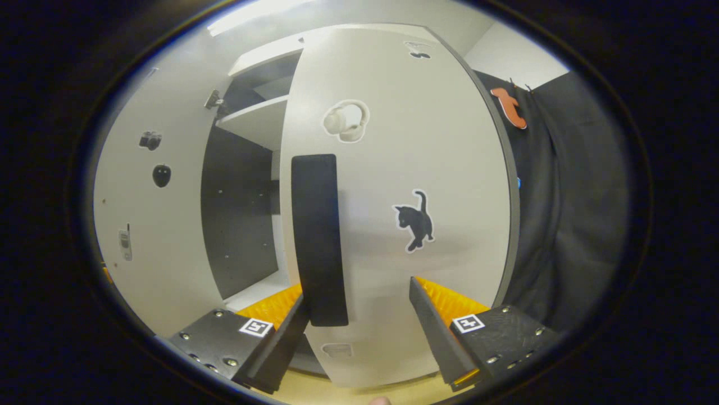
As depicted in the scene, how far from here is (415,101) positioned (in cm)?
15.5

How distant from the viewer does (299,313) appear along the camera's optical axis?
9.6 cm

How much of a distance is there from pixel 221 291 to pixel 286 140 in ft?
1.183

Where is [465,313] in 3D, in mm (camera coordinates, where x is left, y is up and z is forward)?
(-65, -74, 77)

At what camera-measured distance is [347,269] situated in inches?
5.84

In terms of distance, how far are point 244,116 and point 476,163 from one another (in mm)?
413

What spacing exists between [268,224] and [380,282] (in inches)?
16.78

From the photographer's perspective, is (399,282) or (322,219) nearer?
(322,219)

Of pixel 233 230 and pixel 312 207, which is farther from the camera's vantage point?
pixel 233 230

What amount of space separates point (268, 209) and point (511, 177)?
1.819ft

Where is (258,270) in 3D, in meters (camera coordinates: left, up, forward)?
(0.270, -0.191, 0.395)

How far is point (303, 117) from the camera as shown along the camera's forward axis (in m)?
0.152

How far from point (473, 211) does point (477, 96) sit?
0.183 m

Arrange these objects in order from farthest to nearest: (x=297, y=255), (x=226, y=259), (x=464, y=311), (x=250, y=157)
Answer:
1. (x=250, y=157)
2. (x=226, y=259)
3. (x=297, y=255)
4. (x=464, y=311)

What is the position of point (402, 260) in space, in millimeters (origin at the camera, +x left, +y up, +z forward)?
(-38, -54, 150)

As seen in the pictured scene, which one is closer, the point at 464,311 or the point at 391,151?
the point at 464,311

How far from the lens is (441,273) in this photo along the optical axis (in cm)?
15.1

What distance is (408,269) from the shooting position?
0.150 m

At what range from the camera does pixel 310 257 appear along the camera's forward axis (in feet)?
0.379

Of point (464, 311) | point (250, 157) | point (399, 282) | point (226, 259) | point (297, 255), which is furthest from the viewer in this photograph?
point (250, 157)

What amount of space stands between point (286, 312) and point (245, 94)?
53.3 cm

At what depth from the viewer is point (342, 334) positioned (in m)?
0.146

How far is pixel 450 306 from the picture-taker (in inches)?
3.49
